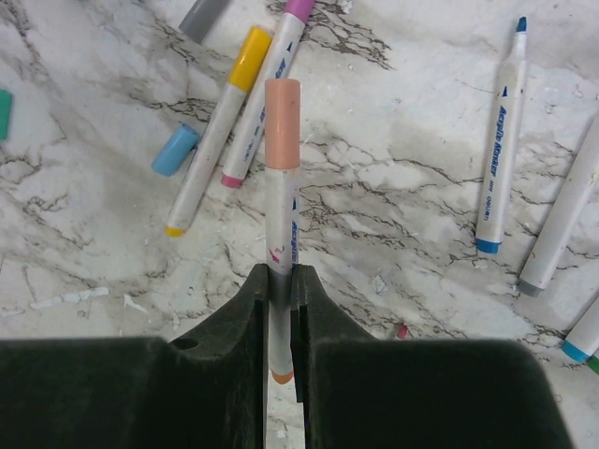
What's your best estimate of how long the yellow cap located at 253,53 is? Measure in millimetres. That's around 31 mm.
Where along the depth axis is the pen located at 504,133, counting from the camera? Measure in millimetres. Approximately 174 mm.
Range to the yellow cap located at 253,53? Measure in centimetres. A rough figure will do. The camera is 19 cm from the yellow cap located at 253,53.
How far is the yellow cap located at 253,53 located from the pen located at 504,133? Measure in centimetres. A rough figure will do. It comes to 13 cm.
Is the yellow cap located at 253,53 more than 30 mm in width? no
